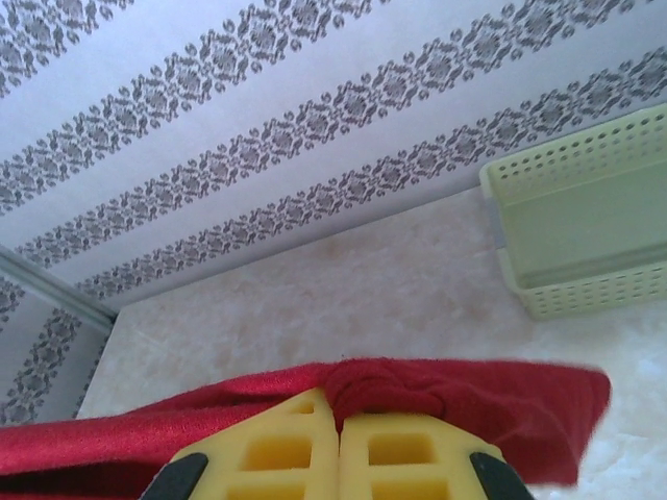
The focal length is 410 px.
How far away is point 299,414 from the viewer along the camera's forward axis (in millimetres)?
77

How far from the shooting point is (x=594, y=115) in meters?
0.560

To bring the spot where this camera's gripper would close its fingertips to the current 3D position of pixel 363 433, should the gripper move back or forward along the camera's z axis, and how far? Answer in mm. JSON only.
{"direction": "back", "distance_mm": 23}

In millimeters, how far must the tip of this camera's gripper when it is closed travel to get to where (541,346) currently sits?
436

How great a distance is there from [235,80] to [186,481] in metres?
0.557

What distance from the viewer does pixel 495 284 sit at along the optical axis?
52.7 centimetres

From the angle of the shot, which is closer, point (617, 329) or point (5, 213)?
point (617, 329)

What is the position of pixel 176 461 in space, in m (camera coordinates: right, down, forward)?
(-0.024, 0.031, 0.062)

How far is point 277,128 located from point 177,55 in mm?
156

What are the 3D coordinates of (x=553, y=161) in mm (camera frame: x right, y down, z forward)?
(285, -120, 527)

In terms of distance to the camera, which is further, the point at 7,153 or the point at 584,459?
the point at 7,153

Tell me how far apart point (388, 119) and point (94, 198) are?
0.512 m

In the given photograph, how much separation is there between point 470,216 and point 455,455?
0.587m

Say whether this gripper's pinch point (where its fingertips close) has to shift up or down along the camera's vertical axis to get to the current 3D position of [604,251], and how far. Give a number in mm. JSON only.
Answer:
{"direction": "up", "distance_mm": 39}

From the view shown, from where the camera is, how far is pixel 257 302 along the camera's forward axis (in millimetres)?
726

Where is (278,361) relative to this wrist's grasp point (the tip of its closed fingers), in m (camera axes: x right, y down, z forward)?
(-0.084, 0.128, 0.530)

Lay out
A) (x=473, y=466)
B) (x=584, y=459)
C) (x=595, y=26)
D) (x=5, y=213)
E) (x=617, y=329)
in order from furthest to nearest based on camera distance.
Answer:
(x=5, y=213) → (x=595, y=26) → (x=617, y=329) → (x=584, y=459) → (x=473, y=466)

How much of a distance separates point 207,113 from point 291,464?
579 mm

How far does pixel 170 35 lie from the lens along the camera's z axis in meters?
0.495

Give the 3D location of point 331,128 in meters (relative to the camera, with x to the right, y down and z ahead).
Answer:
(-0.003, -0.181, 0.589)

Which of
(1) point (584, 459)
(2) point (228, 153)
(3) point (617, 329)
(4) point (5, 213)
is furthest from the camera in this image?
(4) point (5, 213)

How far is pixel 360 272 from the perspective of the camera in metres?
0.654

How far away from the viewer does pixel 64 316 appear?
2.919ft

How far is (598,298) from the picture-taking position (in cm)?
42.7

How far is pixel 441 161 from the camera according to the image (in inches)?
24.72

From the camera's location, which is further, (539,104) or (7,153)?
(7,153)

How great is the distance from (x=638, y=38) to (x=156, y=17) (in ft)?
1.878
